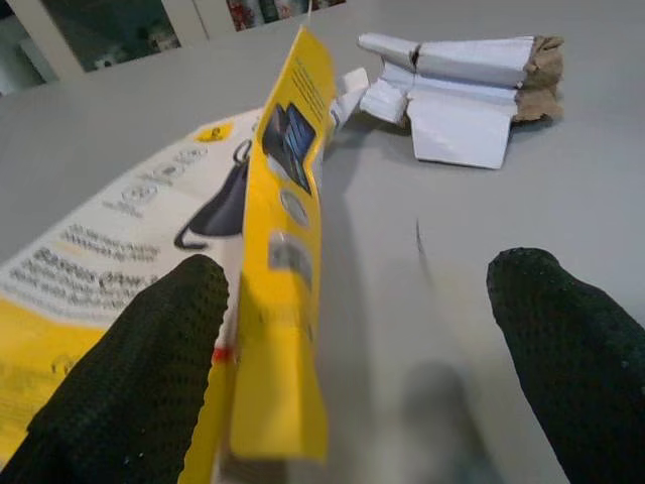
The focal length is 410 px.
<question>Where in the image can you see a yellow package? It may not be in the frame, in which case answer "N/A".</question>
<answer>[287, 293]</answer>
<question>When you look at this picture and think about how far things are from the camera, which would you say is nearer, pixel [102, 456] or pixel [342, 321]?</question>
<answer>pixel [102, 456]</answer>
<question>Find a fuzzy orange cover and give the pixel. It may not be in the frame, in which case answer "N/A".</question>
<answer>N/A</answer>
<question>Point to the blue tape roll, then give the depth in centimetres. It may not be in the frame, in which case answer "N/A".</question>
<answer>N/A</answer>
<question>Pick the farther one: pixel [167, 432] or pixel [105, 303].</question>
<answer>pixel [105, 303]</answer>
